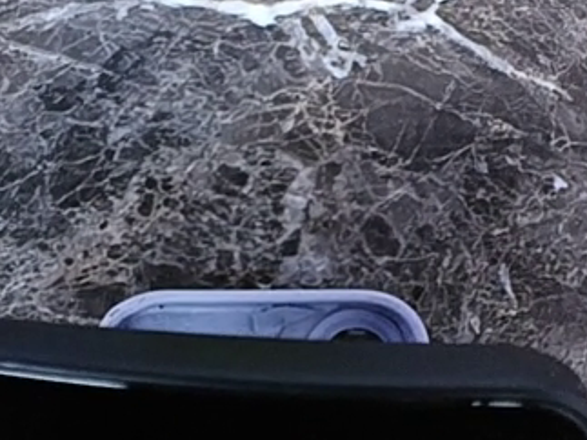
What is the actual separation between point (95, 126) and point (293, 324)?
7.2cm

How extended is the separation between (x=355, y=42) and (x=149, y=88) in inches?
2.22

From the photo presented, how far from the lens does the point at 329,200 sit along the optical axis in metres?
0.153

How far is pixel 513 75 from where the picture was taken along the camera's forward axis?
0.163 metres

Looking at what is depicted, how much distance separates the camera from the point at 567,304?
0.149 meters

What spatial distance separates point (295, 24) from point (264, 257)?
0.211 feet

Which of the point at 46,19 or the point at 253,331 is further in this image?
the point at 46,19

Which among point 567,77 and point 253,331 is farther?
point 567,77

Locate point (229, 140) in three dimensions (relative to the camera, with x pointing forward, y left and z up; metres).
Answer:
(0.156, 0.016, 0.020)

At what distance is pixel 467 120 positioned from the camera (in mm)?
160

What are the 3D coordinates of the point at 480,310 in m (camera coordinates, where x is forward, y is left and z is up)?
(0.148, -0.046, -0.022)

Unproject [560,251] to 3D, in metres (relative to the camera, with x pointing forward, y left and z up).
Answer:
(0.152, -0.069, -0.008)

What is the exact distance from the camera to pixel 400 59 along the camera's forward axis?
163 mm

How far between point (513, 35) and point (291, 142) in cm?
7.3

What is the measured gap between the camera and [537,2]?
0.557ft

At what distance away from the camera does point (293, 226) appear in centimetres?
15.1

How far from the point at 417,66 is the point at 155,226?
0.081m

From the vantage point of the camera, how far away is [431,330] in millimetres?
146

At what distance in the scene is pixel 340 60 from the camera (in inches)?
6.39

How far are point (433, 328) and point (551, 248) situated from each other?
38mm
